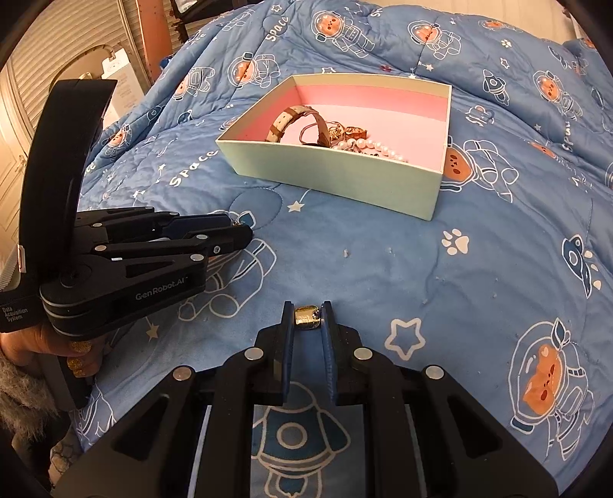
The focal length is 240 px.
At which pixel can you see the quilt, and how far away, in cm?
(383, 268), 13.4 cm

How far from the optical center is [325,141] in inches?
8.24

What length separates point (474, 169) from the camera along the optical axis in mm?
167

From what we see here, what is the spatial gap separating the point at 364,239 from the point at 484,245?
86mm

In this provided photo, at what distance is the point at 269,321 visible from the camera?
0.410ft

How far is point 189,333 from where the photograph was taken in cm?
12.6

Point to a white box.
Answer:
[123, 84]

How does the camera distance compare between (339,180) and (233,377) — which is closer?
(233,377)

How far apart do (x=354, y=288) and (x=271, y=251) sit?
0.062 meters

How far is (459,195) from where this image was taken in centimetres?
15.5

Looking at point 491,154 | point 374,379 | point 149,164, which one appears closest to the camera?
point 374,379

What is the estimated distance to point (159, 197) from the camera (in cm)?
23.1

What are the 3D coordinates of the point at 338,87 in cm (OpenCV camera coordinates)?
(4.0, -19.3, 23.5)

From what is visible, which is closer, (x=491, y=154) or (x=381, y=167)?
(x=381, y=167)

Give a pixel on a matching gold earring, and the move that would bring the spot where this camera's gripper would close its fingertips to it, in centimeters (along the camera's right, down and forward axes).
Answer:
(307, 318), offset (0.0, 0.0, -1.1)

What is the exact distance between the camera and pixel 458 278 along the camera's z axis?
11.7cm

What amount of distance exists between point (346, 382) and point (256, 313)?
0.074 meters

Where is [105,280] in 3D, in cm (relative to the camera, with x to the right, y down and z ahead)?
(-8.1, 1.3, 6.8)

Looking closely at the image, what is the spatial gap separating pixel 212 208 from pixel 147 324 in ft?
0.378

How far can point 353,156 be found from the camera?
141mm
